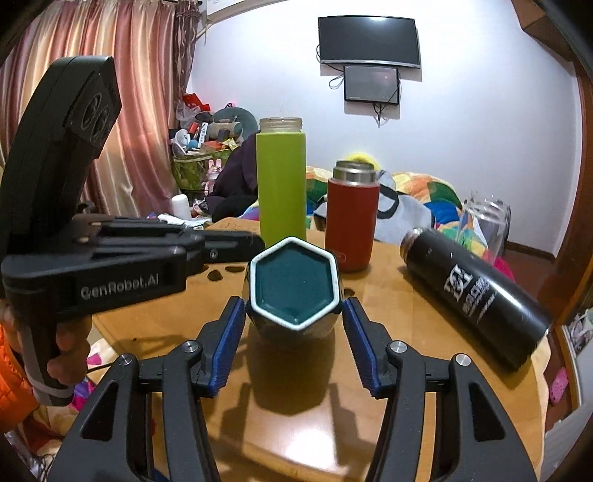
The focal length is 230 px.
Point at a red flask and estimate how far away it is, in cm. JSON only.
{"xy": [353, 188], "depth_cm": 22.7}
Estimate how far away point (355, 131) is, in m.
1.54
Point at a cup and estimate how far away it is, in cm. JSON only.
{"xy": [484, 220], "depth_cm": 19.2}
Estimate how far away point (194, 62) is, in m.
1.65
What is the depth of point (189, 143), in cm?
171.6
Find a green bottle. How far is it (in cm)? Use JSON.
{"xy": [281, 139], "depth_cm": 24.2}
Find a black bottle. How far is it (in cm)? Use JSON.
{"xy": [447, 261], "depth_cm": 19.4}
